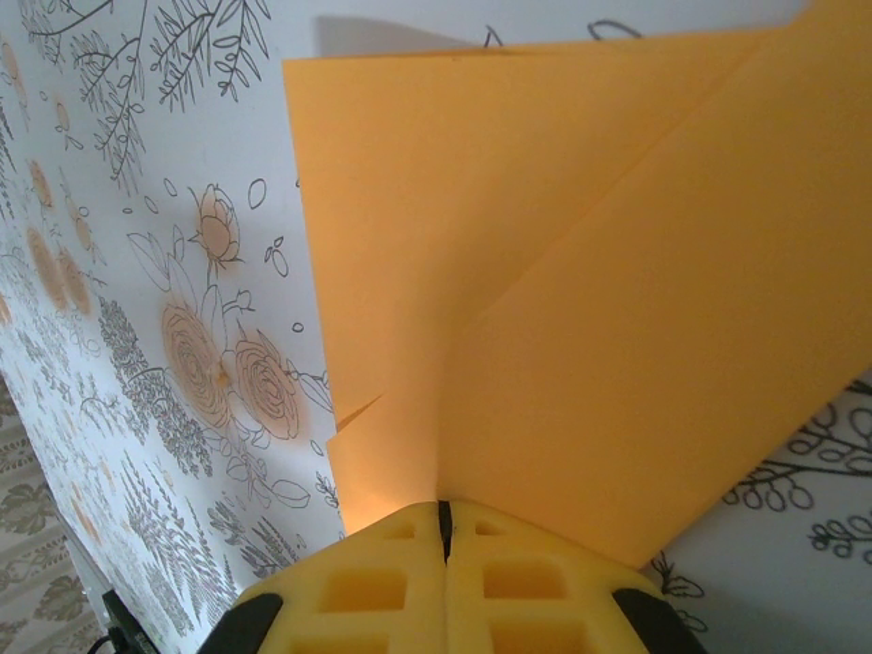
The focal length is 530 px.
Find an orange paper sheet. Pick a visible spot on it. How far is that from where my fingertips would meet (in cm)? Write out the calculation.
Where the fingertips would meet: pixel (446, 529), depth ≈ 9.3 cm
Orange paper sheet: pixel (594, 278), depth ≈ 6.0 cm
Ahead = object depth − fingertip depth = 6.0 − 9.3 = -3.3 cm
Right of the fingertips ≈ 1.6 cm
Down from the fingertips ≈ -4.1 cm
Straight-line distance = √(ahead² + right² + down²) = √((-3.3)² + 1.6² + (-4.1)²) = 5.5 cm
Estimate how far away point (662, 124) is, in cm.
5.0
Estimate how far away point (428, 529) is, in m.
0.079
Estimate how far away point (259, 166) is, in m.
0.100
